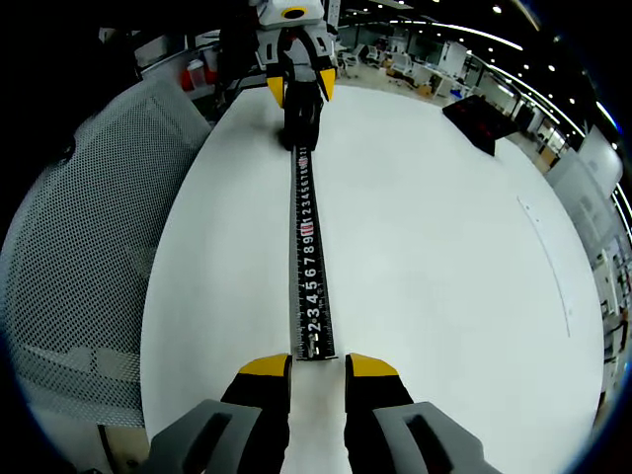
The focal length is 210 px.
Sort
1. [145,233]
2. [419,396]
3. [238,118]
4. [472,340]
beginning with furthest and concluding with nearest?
[238,118] → [145,233] → [472,340] → [419,396]

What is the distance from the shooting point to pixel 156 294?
142mm

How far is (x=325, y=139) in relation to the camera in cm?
26.0

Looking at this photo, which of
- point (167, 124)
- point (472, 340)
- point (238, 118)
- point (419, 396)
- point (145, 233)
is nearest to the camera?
point (419, 396)

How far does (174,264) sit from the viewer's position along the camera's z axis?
15.8 cm

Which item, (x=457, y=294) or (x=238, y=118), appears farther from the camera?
(x=238, y=118)

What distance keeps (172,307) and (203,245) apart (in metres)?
0.06

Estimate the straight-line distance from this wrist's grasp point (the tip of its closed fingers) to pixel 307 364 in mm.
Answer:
21

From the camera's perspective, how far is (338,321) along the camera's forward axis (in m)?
0.15

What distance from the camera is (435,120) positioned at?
36.1 centimetres

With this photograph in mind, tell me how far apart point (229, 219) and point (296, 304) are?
4.11 inches

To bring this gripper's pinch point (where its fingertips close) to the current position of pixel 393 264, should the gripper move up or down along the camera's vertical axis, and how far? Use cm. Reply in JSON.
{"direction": "up", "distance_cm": 5.1}

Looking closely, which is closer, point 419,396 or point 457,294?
point 419,396

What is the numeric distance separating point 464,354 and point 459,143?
0.40 metres

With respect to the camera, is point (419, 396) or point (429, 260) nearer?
point (419, 396)

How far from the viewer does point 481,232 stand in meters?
0.20

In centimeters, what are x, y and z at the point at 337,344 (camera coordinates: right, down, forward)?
(1.3, 6.6, 13.9)

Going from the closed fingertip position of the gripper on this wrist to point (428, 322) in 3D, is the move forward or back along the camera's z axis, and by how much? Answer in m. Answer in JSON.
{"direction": "forward", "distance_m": 0.024}

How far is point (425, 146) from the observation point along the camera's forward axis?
0.923 ft

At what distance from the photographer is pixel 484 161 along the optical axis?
30.1 cm

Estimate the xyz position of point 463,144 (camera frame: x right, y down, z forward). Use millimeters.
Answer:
(305, -225, 319)

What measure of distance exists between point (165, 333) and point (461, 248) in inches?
11.60

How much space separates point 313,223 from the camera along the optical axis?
183 mm

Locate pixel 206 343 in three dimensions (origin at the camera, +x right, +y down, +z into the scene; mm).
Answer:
(-84, 69, 131)

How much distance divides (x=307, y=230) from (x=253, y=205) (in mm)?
63

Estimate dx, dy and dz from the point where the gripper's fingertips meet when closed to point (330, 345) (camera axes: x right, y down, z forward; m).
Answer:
(0.004, 0.001, 0.005)
